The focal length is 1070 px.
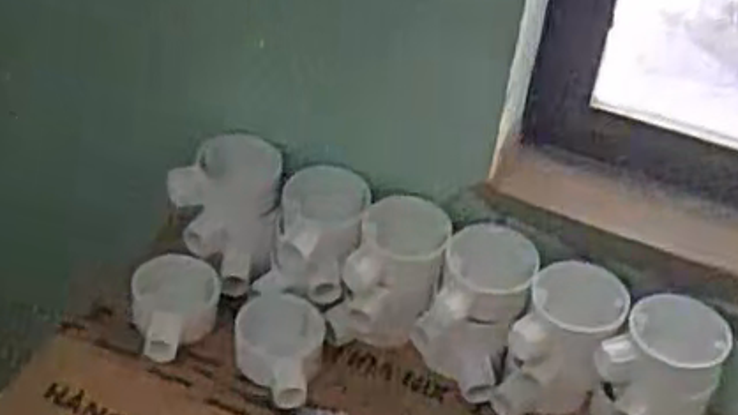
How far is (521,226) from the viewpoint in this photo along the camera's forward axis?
0.775m

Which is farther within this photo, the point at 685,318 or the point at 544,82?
the point at 544,82

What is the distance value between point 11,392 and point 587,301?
0.400 meters

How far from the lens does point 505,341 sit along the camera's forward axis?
753mm

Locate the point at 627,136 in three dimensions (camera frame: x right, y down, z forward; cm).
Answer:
(19.4, -5.3, 81.5)

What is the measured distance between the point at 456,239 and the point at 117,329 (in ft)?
0.850

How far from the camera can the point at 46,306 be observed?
0.770 meters

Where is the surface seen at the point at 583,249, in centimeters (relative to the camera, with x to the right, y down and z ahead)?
(15.1, 3.0, 76.5)

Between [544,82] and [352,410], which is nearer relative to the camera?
[352,410]

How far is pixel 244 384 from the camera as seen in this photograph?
766 millimetres

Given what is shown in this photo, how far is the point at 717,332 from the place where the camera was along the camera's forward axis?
71.4cm

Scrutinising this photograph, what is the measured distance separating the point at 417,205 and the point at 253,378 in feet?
0.570

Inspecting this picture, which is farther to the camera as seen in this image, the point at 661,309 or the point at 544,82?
the point at 544,82

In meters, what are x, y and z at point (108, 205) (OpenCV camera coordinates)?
(-0.199, -0.001, 0.810)

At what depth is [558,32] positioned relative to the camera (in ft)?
2.753

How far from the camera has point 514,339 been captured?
734 millimetres

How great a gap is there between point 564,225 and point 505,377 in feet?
0.378

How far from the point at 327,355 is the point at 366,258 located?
8.1 centimetres

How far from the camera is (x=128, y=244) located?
0.808m

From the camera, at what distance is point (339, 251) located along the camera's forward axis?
2.595ft

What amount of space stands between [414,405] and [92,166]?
304 millimetres
